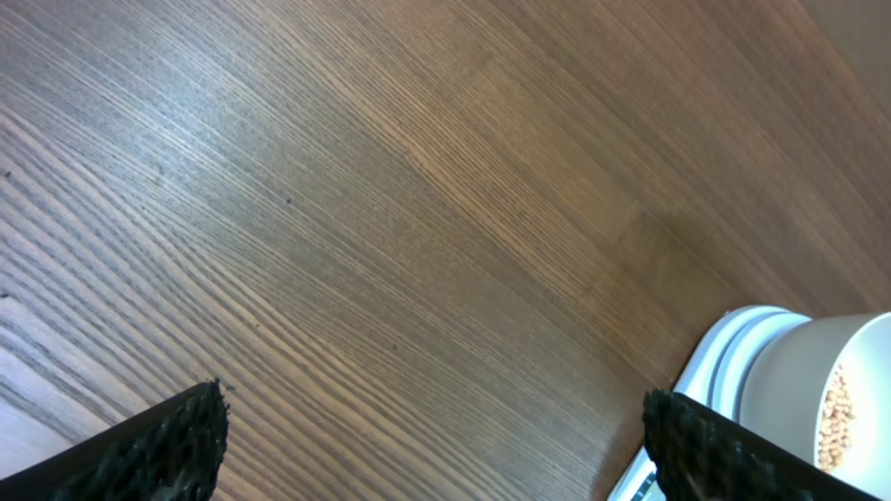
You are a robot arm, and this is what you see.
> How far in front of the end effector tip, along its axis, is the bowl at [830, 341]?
15.6 centimetres
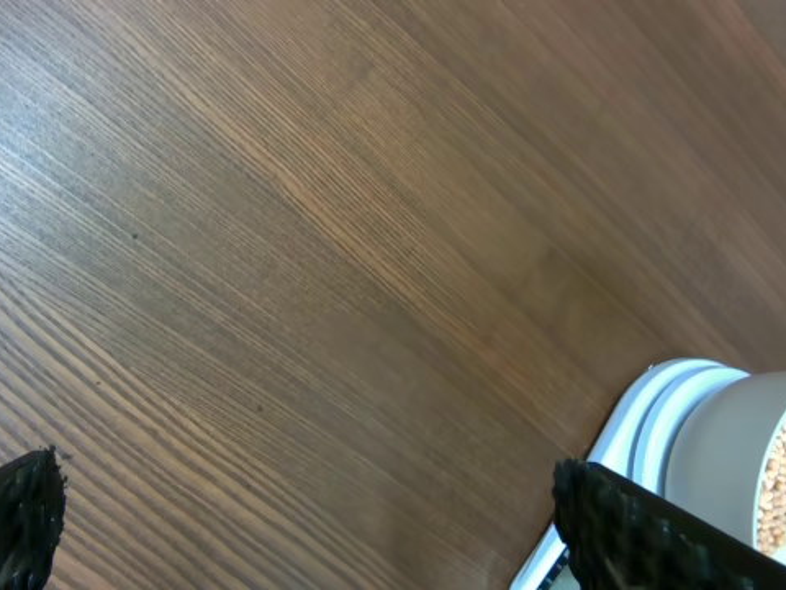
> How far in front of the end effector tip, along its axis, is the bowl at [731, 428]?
15.6 centimetres
